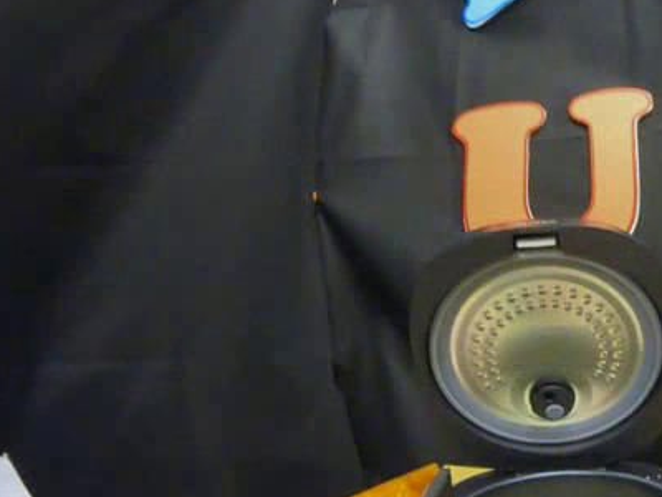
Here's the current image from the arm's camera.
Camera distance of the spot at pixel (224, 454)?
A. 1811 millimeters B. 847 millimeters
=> B
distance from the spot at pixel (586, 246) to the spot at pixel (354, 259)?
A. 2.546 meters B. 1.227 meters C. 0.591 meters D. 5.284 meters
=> C
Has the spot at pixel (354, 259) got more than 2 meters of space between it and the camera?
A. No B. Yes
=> A
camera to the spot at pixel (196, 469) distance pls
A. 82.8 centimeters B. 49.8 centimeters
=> A
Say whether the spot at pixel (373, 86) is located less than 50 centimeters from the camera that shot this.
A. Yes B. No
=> B
